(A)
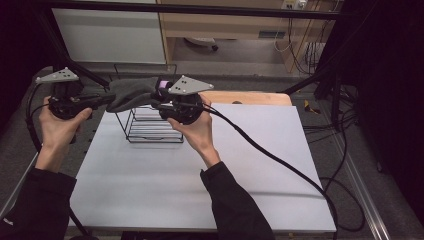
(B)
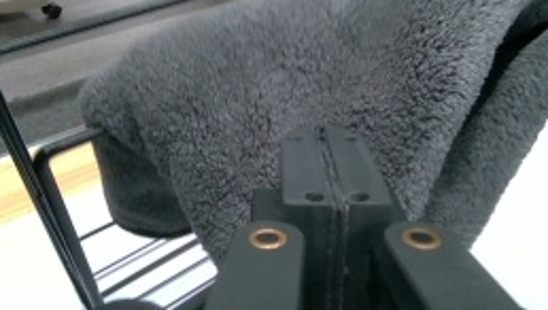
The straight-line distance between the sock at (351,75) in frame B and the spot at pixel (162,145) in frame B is 0.06 metres.
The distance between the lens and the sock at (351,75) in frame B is 0.14 metres.
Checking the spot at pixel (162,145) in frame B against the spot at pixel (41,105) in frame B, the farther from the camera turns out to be the spot at pixel (41,105) in frame B.
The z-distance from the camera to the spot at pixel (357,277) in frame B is 0.08 metres.
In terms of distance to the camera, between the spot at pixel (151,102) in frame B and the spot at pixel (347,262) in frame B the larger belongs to the spot at pixel (151,102) in frame B.
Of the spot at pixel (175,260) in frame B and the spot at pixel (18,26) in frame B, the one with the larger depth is the spot at pixel (18,26) in frame B.
